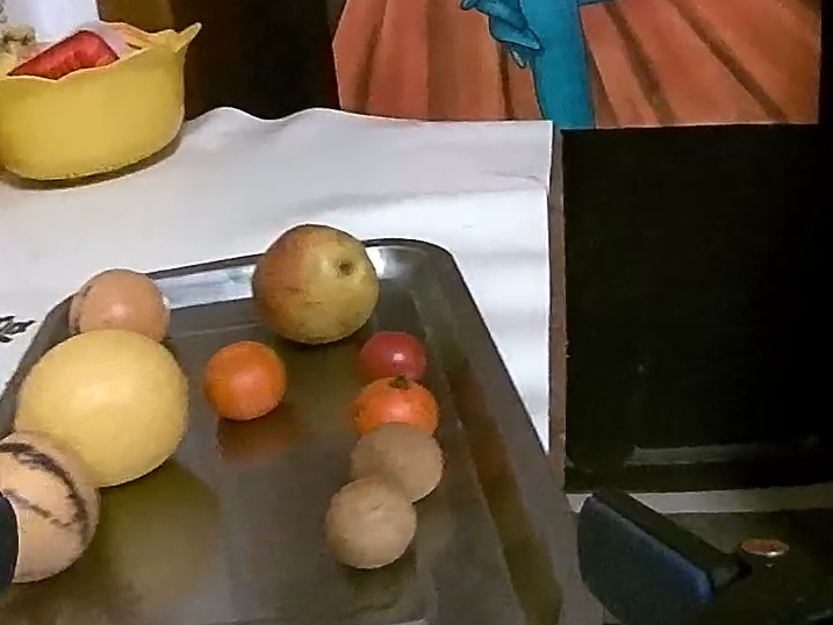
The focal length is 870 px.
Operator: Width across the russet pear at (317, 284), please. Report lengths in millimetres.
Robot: 55 mm
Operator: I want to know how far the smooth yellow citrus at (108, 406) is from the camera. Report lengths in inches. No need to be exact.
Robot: 11 in
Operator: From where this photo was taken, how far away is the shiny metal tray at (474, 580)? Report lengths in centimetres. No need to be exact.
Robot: 24 cm
